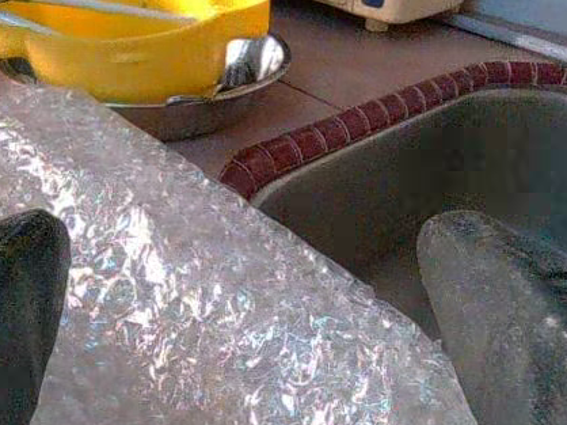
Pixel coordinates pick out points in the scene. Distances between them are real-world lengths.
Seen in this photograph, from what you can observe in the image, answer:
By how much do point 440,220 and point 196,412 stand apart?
63 mm

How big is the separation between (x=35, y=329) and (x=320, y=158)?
24.5cm

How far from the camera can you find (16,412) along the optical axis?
0.233 ft

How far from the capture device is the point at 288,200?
0.298 m

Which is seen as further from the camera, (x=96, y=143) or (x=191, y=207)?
(x=96, y=143)

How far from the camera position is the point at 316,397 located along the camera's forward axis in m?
0.114

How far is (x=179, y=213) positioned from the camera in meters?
0.155

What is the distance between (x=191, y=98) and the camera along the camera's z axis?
0.266 meters

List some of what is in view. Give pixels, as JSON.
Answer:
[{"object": "crinkled clear bubble wrap sheet", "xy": [185, 338]}]

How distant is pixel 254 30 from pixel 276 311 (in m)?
0.202

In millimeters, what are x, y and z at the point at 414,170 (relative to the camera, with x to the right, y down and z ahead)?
(89, -29, 387)

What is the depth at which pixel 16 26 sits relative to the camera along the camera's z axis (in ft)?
0.799

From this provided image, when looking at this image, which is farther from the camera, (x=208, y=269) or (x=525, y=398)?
(x=208, y=269)

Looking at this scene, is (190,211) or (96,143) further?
(96,143)

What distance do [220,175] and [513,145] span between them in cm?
25.6

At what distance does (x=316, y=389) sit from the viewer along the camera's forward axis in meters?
0.116

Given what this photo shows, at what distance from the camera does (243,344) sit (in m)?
0.123

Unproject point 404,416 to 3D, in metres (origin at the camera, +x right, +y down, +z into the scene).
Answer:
(0.024, 0.040, 0.111)
